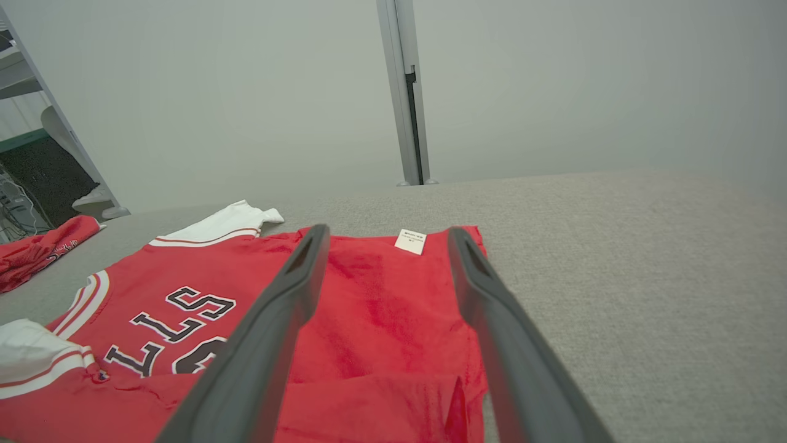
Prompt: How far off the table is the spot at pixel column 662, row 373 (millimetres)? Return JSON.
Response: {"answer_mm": 0}

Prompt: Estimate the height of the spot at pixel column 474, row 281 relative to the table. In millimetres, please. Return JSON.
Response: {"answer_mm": 120}

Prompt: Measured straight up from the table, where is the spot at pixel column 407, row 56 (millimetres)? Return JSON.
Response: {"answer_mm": 152}

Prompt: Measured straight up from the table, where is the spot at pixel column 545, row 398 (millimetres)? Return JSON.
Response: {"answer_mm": 118}

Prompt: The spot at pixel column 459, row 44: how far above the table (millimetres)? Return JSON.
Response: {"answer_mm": 158}

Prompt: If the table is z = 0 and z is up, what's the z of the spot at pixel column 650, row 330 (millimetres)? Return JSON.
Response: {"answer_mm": 0}

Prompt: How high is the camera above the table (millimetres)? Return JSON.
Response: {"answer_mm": 180}

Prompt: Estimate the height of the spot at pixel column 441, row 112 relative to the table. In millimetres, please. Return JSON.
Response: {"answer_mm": 36}

